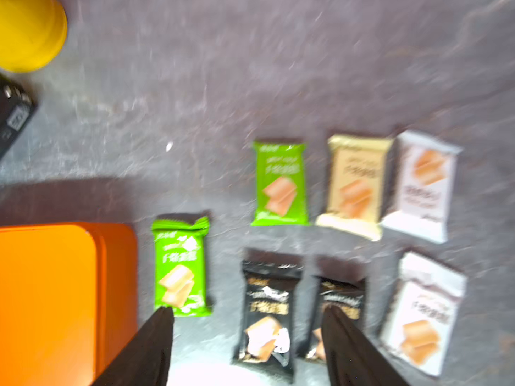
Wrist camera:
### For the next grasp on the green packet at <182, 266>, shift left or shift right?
left

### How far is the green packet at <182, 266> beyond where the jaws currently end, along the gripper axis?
0.096m

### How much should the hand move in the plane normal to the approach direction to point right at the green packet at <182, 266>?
left: 0.057m, then down: 0.066m

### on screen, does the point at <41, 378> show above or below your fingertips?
below

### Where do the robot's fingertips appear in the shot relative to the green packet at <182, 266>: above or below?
below

